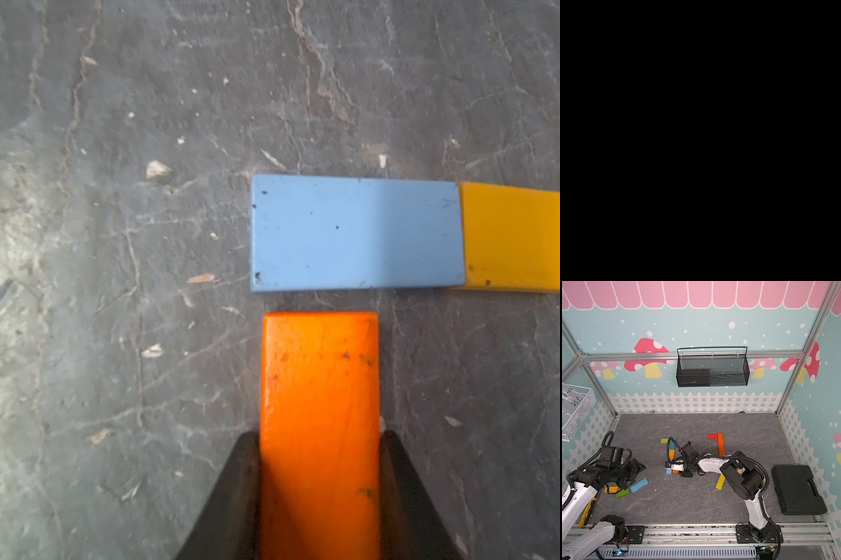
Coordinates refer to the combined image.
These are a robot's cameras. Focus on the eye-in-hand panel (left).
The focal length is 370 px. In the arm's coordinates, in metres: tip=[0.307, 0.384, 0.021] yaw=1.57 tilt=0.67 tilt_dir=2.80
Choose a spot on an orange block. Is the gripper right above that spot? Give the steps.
Orange block: at (320, 380)
Spot straight below the gripper: (323, 463)
Gap right in the image ~ -0.004 m
Gap up in the image ~ 0.022 m
Image right, in the arm's axes = (cos(yaw), sin(yaw)) = (cos(1.57), sin(1.57)) = (0.001, 1.000)
Image up, in the arm's axes = (-sin(yaw), cos(yaw)) = (-1.000, 0.001)
Move = gap right * image right + gap up * image up = -0.004 * (0.001, 1.000) + 0.022 * (-1.000, 0.001) = (-0.022, -0.004) m
Target = tip + move = (0.307, 0.384) + (-0.022, -0.004) = (0.285, 0.380) m
Length of the move = sqrt((-0.022)**2 + (-0.004)**2) = 0.022 m
Lined up (within 0.02 m)? 0.022 >= 0.02, so no
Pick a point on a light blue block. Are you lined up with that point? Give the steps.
Light blue block: at (355, 233)
Spot straight below the gripper: (323, 463)
Gap right in the image ~ 0.007 m
Gap up in the image ~ 0.057 m
Image right, in the arm's axes = (cos(yaw), sin(yaw)) = (cos(1.57), sin(1.57)) = (0.001, 1.000)
Image up, in the arm's axes = (-sin(yaw), cos(yaw)) = (-1.000, 0.001)
Move = gap right * image right + gap up * image up = 0.007 * (0.001, 1.000) + 0.057 * (-1.000, 0.001) = (-0.057, 0.007) m
Target = tip + move = (0.307, 0.384) + (-0.057, 0.007) = (0.250, 0.391) m
Length of the move = sqrt((-0.057)**2 + 0.007**2) = 0.057 m
Lined up (within 0.02 m)? 0.057 >= 0.02, so no
